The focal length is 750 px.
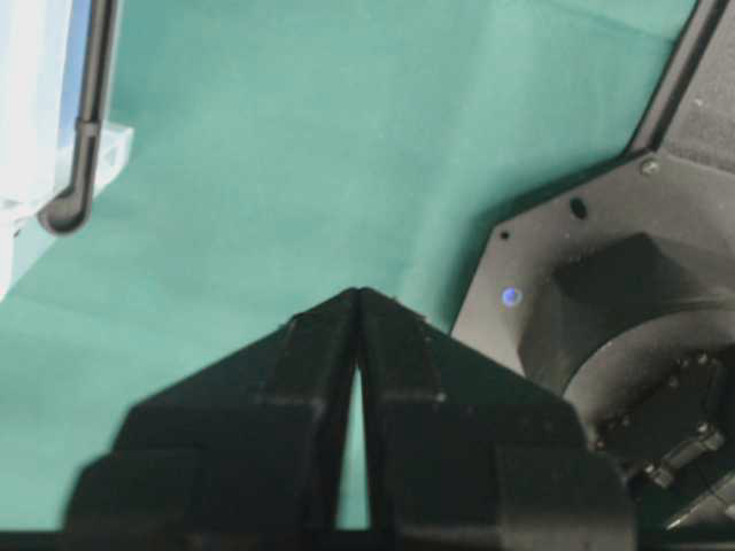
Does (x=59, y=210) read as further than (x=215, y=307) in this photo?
No

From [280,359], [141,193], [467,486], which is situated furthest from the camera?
[141,193]

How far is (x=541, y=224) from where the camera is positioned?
397 mm

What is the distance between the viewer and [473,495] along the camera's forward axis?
0.253ft

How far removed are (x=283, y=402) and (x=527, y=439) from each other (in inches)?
1.19

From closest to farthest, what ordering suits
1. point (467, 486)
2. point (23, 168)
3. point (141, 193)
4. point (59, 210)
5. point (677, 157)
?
1. point (467, 486)
2. point (23, 168)
3. point (59, 210)
4. point (677, 157)
5. point (141, 193)

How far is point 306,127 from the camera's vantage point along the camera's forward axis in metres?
0.399

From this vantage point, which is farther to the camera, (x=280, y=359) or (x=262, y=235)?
(x=262, y=235)

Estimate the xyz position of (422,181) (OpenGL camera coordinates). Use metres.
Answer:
(0.035, 0.053, -0.410)

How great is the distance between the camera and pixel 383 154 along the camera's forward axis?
404 mm

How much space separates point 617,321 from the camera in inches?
14.75

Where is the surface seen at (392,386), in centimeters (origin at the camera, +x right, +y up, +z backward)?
(0.4, -1.4, -9.8)

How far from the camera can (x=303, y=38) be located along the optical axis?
0.378m

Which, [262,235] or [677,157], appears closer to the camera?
[677,157]

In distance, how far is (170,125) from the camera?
40.0 cm

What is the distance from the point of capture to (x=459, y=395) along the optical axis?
93 millimetres

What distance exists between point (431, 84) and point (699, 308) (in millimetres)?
171

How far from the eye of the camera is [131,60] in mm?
385

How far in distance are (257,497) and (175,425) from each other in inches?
0.56

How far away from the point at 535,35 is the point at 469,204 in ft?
0.312

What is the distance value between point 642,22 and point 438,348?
31.7 cm

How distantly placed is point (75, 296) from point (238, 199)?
0.121 metres

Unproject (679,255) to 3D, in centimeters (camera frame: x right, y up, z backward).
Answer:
(15.4, 1.1, -35.8)
